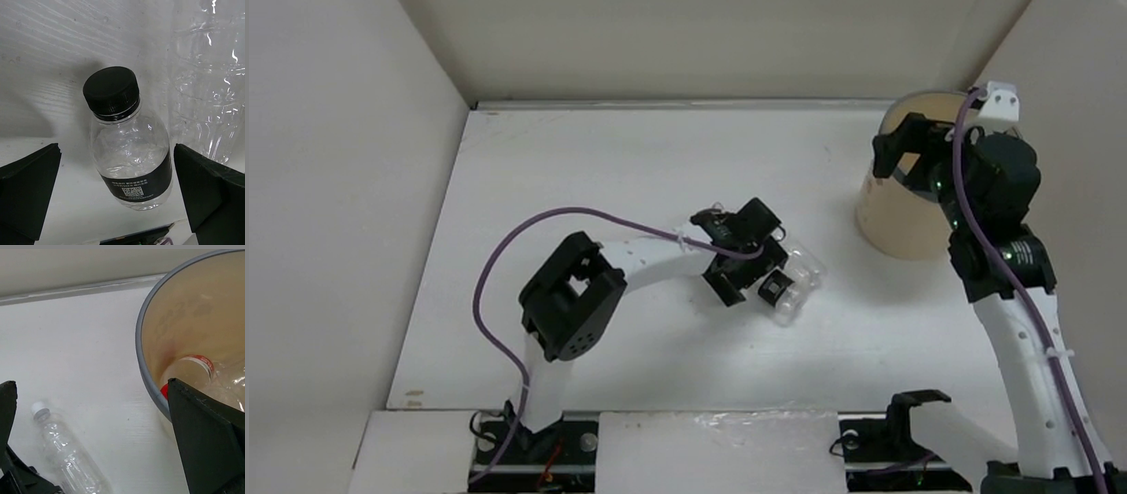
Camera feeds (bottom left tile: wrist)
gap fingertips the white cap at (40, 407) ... 37 cm
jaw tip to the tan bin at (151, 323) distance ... 19 cm
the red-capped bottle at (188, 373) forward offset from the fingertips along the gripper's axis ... 13 cm
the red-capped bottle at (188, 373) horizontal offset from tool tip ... 13 cm to the right
